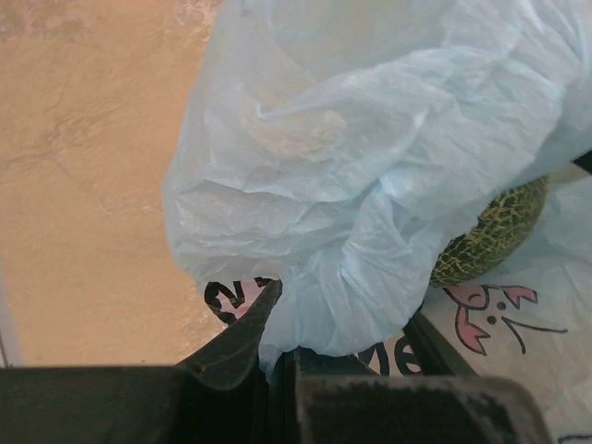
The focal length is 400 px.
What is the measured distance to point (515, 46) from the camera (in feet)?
0.307

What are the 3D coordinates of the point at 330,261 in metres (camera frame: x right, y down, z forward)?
(0.009, 0.010, 0.102)

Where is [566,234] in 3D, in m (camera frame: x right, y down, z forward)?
(0.187, 0.009, 0.266)

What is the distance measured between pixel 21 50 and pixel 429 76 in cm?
35.0

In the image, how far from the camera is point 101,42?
0.309 m

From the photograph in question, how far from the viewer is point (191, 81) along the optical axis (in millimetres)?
302

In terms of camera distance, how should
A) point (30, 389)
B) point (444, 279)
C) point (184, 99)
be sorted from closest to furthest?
point (30, 389), point (444, 279), point (184, 99)

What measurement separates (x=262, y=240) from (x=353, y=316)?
0.037 meters

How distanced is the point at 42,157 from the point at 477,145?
1.113 feet

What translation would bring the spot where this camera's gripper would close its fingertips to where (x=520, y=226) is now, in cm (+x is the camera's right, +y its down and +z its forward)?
(10.4, -2.4, 2.6)

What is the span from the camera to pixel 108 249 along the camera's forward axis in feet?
1.059

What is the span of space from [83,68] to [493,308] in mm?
355

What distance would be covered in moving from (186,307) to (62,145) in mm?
163

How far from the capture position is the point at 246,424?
58 millimetres

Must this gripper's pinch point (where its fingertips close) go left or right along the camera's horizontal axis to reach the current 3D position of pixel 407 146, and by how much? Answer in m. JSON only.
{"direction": "right", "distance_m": 0.030}

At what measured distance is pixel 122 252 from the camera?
12.65 inches

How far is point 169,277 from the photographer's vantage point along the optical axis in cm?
31.7

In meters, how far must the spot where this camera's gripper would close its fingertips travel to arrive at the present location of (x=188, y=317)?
0.196

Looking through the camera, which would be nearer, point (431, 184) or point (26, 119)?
point (431, 184)

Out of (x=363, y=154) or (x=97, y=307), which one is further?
(x=97, y=307)

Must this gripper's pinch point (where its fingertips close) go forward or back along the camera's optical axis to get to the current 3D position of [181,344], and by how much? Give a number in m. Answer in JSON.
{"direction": "forward", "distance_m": 0.173}

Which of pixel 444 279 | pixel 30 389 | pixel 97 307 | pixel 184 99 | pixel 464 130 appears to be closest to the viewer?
pixel 30 389

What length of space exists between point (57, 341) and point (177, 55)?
25.4cm

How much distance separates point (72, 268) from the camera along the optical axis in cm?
32.9

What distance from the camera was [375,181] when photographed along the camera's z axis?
0.099m

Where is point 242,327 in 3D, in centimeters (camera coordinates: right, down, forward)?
(-1.3, 2.6, 9.8)

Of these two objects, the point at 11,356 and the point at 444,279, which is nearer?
the point at 444,279
